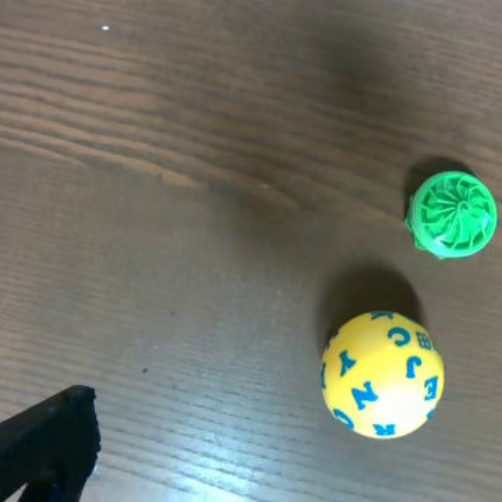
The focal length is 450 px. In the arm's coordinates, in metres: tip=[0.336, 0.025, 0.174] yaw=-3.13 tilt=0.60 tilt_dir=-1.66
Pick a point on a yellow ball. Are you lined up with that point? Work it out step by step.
Yellow ball: pixel (382, 363)
Where the gripper would land if lowered straight down: (282, 349)
Error right in the image ~ 0.047 m
Error up in the image ~ -0.002 m
Image right, in the arm's axes = (cos(yaw), sin(yaw)) = (cos(-3.13), sin(-3.13)) = (-1.000, -0.012)
Image up, in the arm's axes = (-sin(yaw), cos(yaw)) = (0.012, -1.000)
Move = error right * image right + error up * image up = 0.047 * (-1.000, -0.012) + (-0.002) * (0.012, -1.000) = (-0.047, 0.001) m
Goal = tip + move = (0.336, 0.025) + (-0.047, 0.001) = (0.289, 0.026) m
Distance to move = sqrt((-0.047)**2 + 0.001**2) = 0.047 m
Lined up (within 0.02 m)? 0.047 >= 0.02, so no
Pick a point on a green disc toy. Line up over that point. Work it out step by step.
Green disc toy: pixel (451, 218)
Where the gripper would land if lowered straight down: (282, 349)
Error right in the image ~ 0.096 m
Error up in the image ~ 0.078 m
Image right, in the arm's axes = (cos(yaw), sin(yaw)) = (cos(-3.13), sin(-3.13)) = (-1.000, -0.012)
Image up, in the arm's axes = (-sin(yaw), cos(yaw)) = (0.012, -1.000)
Move = error right * image right + error up * image up = 0.096 * (-1.000, -0.012) + 0.078 * (0.012, -1.000) = (-0.095, -0.079) m
Goal = tip + move = (0.336, 0.025) + (-0.095, -0.079) = (0.241, -0.054) m
Distance to move = sqrt((-0.095)**2 + (-0.079)**2) = 0.124 m
Already lined up (within 0.02 m)? 0.124 >= 0.02, so no
